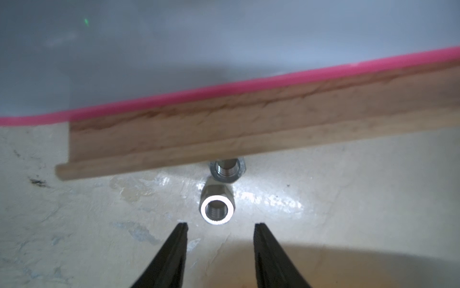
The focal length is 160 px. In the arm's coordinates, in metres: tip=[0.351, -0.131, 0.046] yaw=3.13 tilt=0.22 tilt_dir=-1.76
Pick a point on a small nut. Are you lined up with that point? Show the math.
Small nut: pixel (227, 170)
Going straight down, the gripper lands at: (222, 204)
Gap right in the picture ~ 0.004 m
Gap up in the picture ~ 0.025 m
Picture right, in the arm's axes = (cos(yaw), sin(yaw)) = (cos(3.13), sin(3.13)) = (-1.000, 0.012)
Picture up, in the arm's axes = (-sin(yaw), cos(yaw)) = (-0.012, -1.000)
Move = gap right * picture right + gap up * picture up = 0.004 * (-1.000, 0.012) + 0.025 * (-0.012, -1.000) = (-0.004, -0.025) m
Goal = tip + move = (0.351, -0.131) + (-0.004, -0.025) = (0.347, -0.156) m
Distance to move = sqrt((-0.004)**2 + (-0.025)**2) = 0.025 m
Lined up (within 0.02 m)? 0.025 >= 0.02, so no
